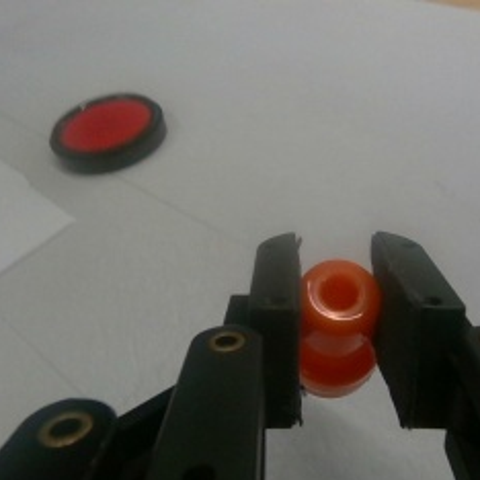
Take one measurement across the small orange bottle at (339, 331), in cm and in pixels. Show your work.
True span: about 2.9 cm
Edge pixels: (338, 395), (342, 261)
Apparent span = sqrt((342 - 338)^2 + (395 - 261)^2) = 134 px
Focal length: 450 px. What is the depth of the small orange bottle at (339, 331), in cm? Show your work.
Depth = focal length * true span / apparent span = 450 * 2.9 / 134 = 9.7 cm
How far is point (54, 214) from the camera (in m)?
0.242
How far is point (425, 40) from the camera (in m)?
0.336
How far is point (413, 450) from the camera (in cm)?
14.7
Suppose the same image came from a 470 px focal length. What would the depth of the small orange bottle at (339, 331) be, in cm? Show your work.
Depth = focal length * true span / apparent span = 470 * 2.9 / 134 = 10.2 cm
